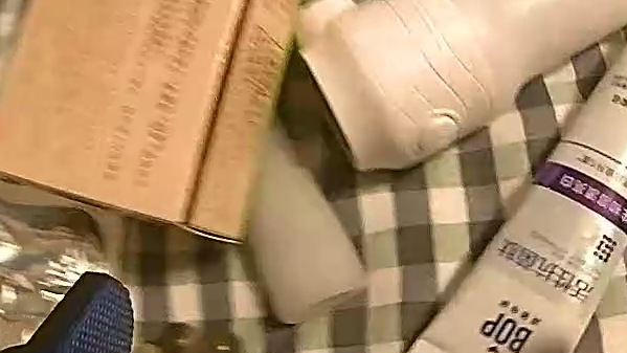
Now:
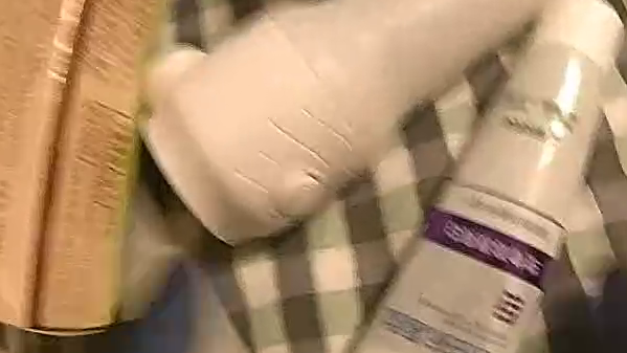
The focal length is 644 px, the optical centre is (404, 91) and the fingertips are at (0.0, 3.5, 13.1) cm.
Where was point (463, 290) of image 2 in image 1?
[569, 229]
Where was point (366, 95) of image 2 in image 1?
[501, 59]
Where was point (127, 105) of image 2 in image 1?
[282, 36]
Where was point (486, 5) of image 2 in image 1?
[602, 0]
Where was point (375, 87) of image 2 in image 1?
[508, 53]
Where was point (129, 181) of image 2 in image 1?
[272, 105]
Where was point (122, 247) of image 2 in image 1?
[259, 165]
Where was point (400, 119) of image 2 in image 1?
[520, 85]
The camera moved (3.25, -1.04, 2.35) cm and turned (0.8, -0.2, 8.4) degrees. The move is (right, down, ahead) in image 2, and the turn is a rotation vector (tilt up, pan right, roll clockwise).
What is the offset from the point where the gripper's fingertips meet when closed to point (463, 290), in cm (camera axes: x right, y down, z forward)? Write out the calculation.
In image 1: (569, 229)
Lens distortion: small
Without the rotation = (569, 229) rotated by (-0.8, 0.2, -8.4) degrees = (591, 213)
Shift in x = 591 − 463 = 128 px
Pixels from centre = 591 − 404 = 187 px
Depth = (focal length × move right − pixels from centre × move ahead) / shift = (644 × 3.25 − 187 × 2.35) / 128 = (2093 − 439.45) / 128 = 1653.55 / 128 = 12.9 cm
Right of the camera = (x − centre x) × depth / focal length = (463 − 404) × 12.9 / 644 = 1.2 cm
Down from the camera = (y − centre y) × depth / focal length = (290 − 91) × 12.9 / 644 = 4.0 cm
From the fingertips = (right, down, depth) − fingertips = (1.2, 4.0, 12.9) − (0.0, 3.5, 13.1) = (1.2, 0.5, -0.2) cm
Would closing now pinch that exact spot? yes
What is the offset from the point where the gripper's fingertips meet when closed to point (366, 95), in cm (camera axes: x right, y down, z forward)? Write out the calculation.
In image 1: (501, 59)
Lens distortion: small
Without the rotation = (501, 59) rotated by (-0.8, 0.2, -8.4) degrees = (498, 54)
Shift in x = 498 − 366 = 132 px
Pixels from centre = 498 − 404 = 94 px
Depth = (focal length × move right − pixels from centre × move ahead) / shift = (644 × 3.25 − 94 × 2.35) / 132 = (2093 − 220.9) / 132 = 1872.1 / 132 = 14.2 cm
Right of the camera = (x − centre x) × depth / focal length = (366 − 404) × 14.2 / 644 = -0.8 cm
Down from the camera = (y − centre y) × depth / focal length = (95 − 91) × 14.2 / 644 = 0.1 cm
From the fingertips = (right, down, depth) − fingertips = (-0.8, 0.1, 14.2) − (0.0, 3.5, 13.1) = (-0.8, -3.4, 1.1) cm
Would closing now pinch that exact spot? no
